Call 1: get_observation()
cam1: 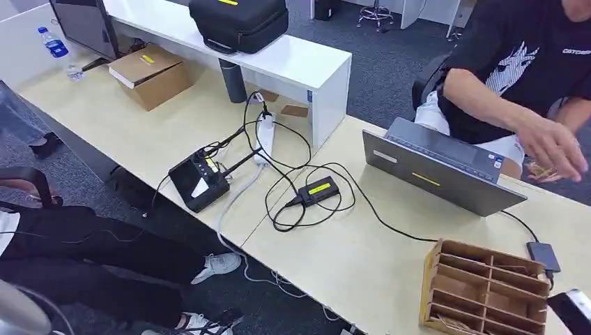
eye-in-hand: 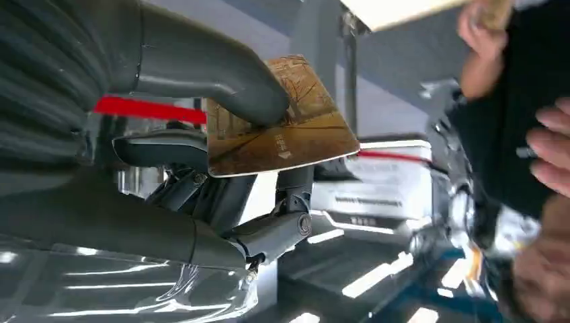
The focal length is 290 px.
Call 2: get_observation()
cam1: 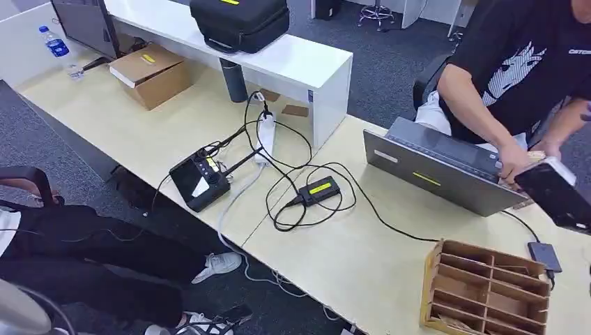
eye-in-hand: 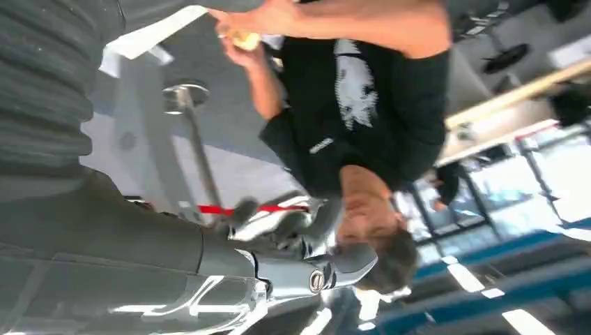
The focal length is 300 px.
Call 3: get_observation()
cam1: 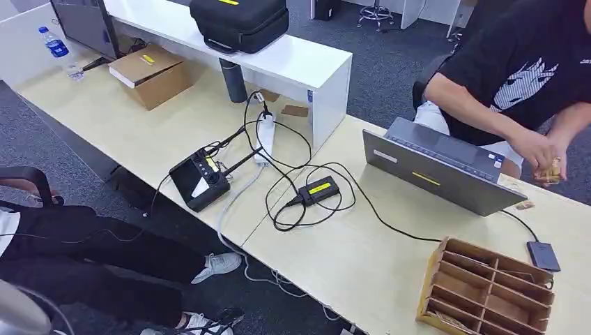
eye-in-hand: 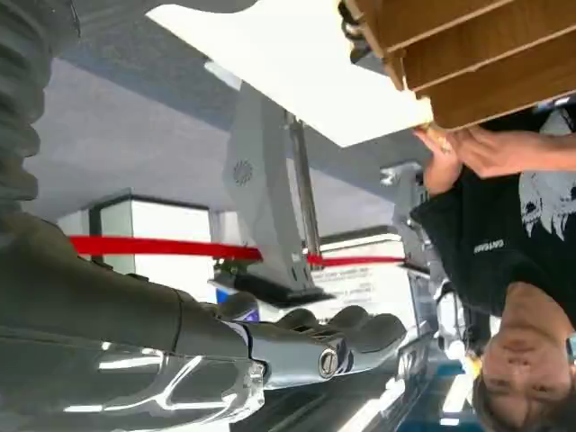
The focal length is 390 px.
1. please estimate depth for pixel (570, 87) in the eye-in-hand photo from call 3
0.19 metres
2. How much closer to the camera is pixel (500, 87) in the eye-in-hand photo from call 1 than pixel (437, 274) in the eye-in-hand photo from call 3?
1.24 metres
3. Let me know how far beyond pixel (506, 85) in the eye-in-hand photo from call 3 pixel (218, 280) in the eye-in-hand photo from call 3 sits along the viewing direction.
1.13 metres
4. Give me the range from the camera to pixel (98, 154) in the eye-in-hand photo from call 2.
2.45 metres
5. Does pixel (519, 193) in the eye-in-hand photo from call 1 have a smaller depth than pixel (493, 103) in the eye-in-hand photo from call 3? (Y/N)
N
